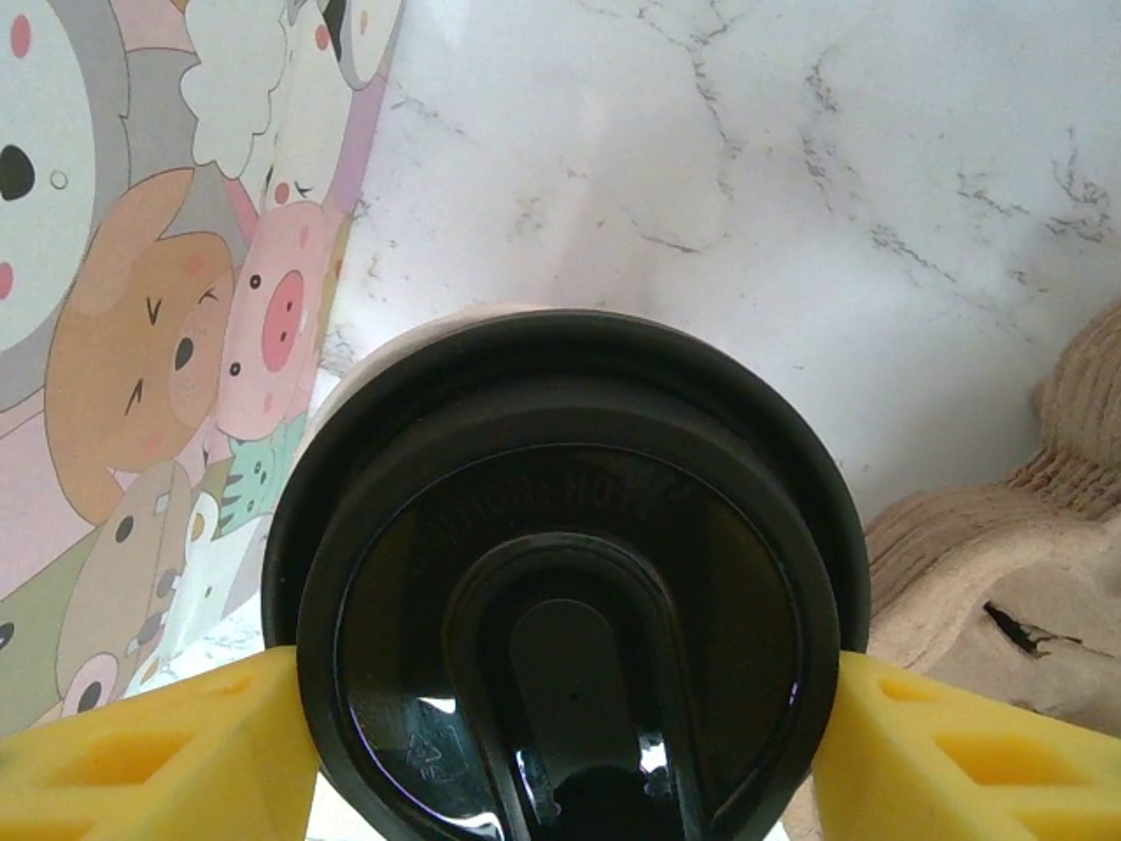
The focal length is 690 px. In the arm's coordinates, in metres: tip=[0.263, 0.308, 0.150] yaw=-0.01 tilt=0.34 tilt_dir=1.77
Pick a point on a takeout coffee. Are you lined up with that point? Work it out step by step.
Takeout coffee: at (570, 579)
Spot straight below the gripper: (563, 688)
Error right in the image ≈ 0.002 m
Error up in the image ≈ 0.018 m
Image right, in the arm's axes = (cos(yaw), sin(yaw)) = (cos(-0.01), sin(-0.01)) = (1.000, -0.010)
Image up, in the arm's axes = (-sin(yaw), cos(yaw)) = (0.010, 1.000)
Move = error right × image right + error up × image up = 0.002 × (1.000, -0.010) + 0.018 × (0.010, 1.000) = (0.002, 0.018) m
New position = tip + move = (0.263, 0.308) + (0.002, 0.018) = (0.265, 0.326) m
Distance to move = √(0.002² + 0.018²) = 0.018 m
Lined up (within 0.02 m)? 0.018 < 0.02, so yes
